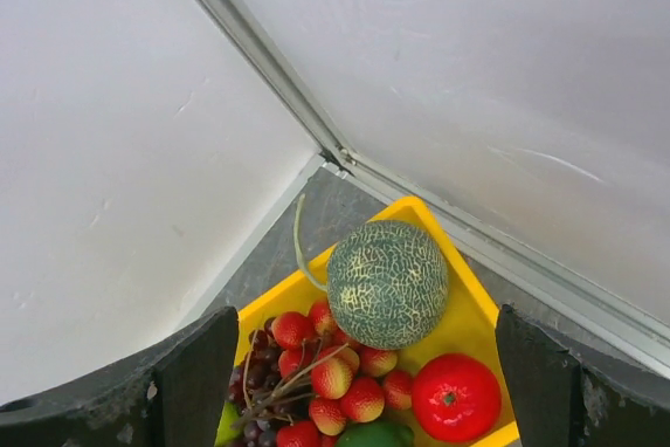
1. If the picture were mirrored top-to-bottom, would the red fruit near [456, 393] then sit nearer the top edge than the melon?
Yes
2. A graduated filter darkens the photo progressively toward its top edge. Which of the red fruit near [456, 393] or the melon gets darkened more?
The melon
